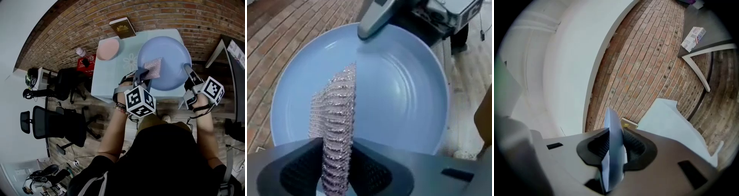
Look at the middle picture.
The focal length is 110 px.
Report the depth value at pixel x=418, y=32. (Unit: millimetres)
165 mm
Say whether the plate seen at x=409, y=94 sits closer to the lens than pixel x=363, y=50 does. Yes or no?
yes
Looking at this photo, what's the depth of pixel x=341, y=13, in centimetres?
91.7 cm
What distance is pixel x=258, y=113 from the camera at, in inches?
14.3 in
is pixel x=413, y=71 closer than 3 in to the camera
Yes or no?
no
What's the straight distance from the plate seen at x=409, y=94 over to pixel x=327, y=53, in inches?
5.7 in
